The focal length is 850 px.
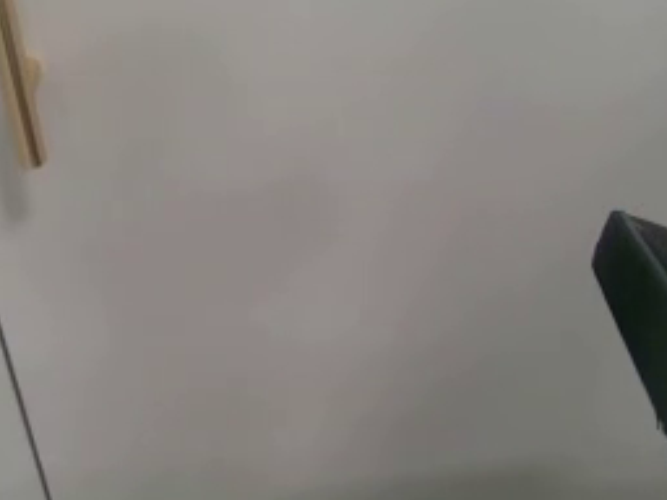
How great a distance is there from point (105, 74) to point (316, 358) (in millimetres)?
182

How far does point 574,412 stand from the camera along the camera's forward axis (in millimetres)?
483

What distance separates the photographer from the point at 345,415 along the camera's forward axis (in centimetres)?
45.2

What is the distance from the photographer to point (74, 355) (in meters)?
0.389

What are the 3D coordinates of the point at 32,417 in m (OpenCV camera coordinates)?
(-0.154, 0.086, 0.411)

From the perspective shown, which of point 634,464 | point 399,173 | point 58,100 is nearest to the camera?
point 58,100

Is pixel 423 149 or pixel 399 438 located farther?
pixel 399 438

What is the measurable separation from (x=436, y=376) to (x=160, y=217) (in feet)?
0.576

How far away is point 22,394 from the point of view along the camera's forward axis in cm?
39.9

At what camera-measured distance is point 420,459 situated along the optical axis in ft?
1.605

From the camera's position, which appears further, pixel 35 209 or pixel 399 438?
pixel 399 438

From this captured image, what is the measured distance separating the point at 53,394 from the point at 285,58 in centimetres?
20.7

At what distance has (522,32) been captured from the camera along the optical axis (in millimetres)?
326

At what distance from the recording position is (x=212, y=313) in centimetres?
38.8

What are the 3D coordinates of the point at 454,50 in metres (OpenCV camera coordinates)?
(0.043, -0.074, 0.325)

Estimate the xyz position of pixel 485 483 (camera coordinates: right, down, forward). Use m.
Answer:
(0.089, 0.140, 0.515)

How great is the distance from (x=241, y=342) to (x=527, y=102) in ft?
0.547

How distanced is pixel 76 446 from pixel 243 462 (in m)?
0.093

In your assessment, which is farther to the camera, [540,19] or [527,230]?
[527,230]

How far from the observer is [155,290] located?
37.2 centimetres

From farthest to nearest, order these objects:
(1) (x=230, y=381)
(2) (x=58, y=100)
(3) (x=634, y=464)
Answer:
1. (3) (x=634, y=464)
2. (1) (x=230, y=381)
3. (2) (x=58, y=100)

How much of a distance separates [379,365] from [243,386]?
2.71 inches

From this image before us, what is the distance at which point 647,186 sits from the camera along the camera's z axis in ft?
1.269
